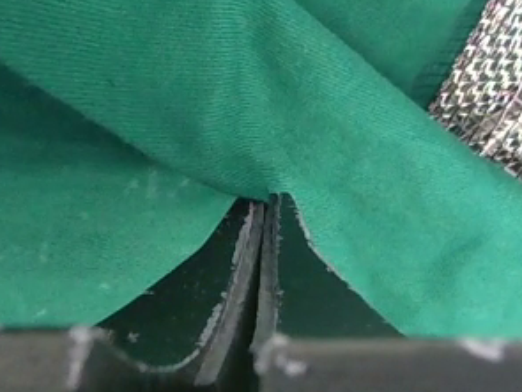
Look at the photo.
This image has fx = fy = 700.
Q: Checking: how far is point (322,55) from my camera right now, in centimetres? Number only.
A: 14.7
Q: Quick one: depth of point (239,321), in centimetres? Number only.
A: 8.3
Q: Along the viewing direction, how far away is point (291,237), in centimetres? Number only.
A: 11.4
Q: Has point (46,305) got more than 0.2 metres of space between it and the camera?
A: No
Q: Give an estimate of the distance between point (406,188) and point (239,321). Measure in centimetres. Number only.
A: 9.8
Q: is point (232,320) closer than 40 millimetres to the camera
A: No
